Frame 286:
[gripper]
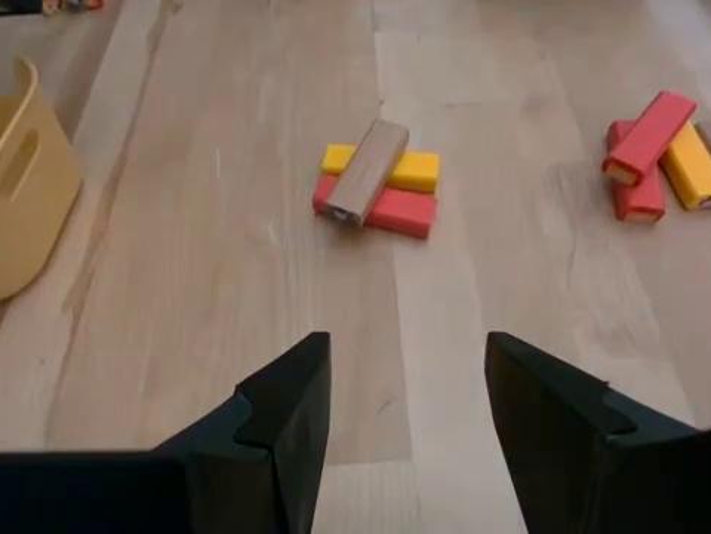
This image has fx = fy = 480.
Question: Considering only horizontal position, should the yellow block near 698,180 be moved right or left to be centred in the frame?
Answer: left

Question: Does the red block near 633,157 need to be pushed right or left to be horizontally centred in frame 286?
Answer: left

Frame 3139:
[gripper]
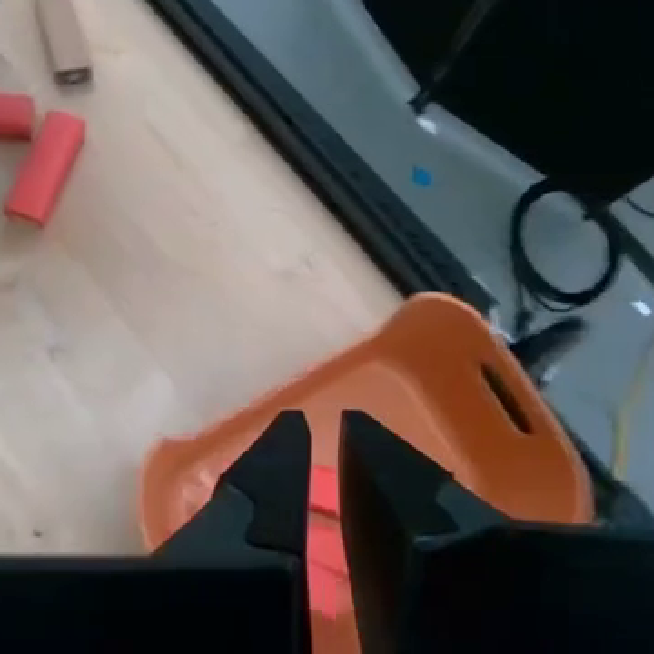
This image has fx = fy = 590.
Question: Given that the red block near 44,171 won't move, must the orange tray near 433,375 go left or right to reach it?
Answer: left

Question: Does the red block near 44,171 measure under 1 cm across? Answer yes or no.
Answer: no

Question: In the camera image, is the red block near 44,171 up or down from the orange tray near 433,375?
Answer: up

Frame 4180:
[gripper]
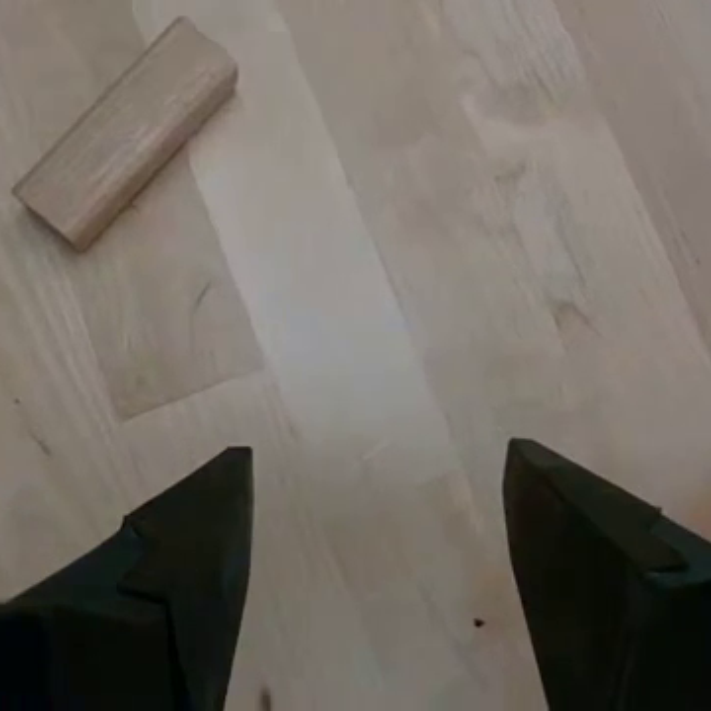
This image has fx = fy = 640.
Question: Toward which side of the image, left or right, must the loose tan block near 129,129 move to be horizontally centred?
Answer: right

